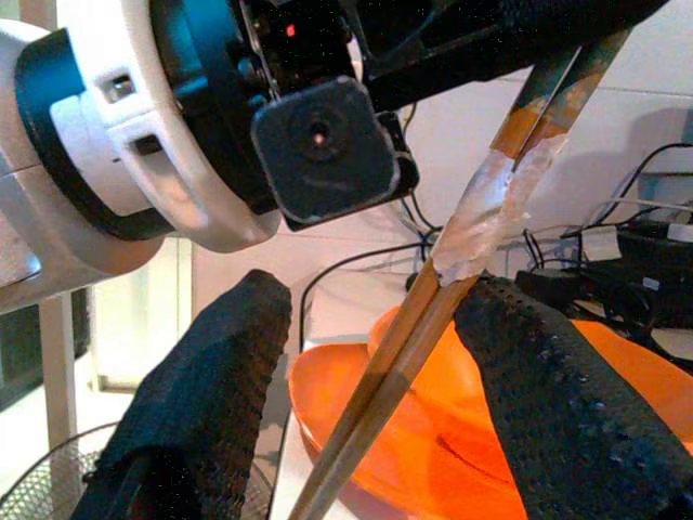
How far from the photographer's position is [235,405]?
68 mm

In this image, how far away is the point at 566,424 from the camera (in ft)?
0.211

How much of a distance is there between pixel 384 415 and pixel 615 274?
0.586 metres

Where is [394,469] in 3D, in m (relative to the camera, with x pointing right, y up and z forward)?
(0.027, -0.116, 0.238)

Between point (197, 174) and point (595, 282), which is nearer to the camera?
point (197, 174)

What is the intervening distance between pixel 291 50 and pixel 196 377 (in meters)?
0.061

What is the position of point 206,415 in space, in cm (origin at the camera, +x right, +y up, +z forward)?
(-2.0, -2.2, 6.1)

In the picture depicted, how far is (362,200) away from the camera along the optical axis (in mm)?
77

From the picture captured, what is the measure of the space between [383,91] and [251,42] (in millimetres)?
27

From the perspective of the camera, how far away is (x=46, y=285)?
10.4cm

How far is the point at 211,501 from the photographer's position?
0.061 metres

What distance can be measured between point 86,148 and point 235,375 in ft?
0.184

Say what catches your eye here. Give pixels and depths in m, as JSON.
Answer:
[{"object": "orange bowls", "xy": [433, 433], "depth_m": 0.270}, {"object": "chopsticks", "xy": [433, 291], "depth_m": 0.095}]

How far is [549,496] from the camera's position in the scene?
0.067 meters

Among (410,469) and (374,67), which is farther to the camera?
(410,469)

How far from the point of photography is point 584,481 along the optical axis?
2.38 inches

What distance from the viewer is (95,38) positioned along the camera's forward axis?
0.251 ft

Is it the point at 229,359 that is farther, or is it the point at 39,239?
the point at 39,239
